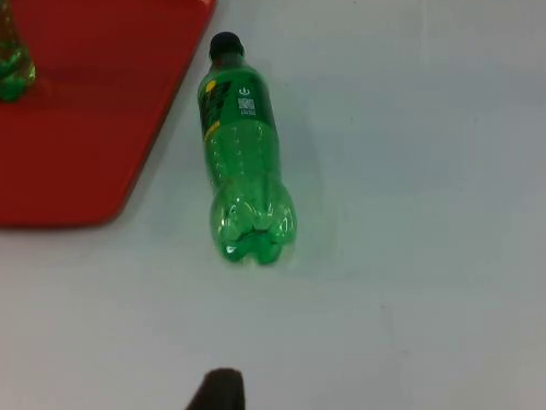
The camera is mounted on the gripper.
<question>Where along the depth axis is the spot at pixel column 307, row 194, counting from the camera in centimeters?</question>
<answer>53.4 cm</answer>
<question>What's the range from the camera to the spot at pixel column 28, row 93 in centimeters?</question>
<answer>61.7 cm</answer>
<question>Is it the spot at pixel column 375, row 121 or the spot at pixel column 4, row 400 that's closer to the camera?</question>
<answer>the spot at pixel column 4, row 400</answer>
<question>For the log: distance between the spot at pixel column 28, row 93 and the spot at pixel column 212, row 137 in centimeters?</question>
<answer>21.3 cm</answer>
